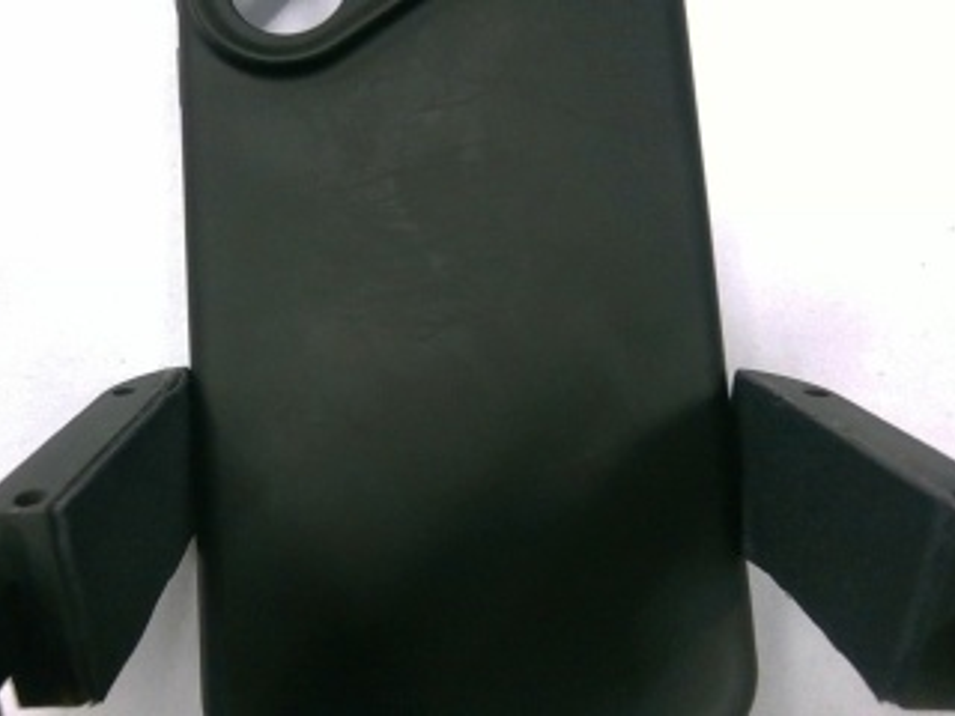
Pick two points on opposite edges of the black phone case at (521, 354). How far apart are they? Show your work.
Real size ≈ 7.1 cm
Endpoints: (194, 366), (719, 347)
Apparent size = √((719 - 194)² + (366 - 347)²) = 525 px
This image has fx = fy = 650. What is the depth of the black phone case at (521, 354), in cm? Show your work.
Distance from the camera = focal length · real size / apparent size = 650 · 7.1 / 525 = 8.8 cm
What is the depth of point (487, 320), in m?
0.087
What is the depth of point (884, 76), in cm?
10.9
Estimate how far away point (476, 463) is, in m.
0.086
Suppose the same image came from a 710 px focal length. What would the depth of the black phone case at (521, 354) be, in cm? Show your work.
Distance from the camera = focal length · real size / apparent size = 710 · 7.1 / 525 = 9.6 cm
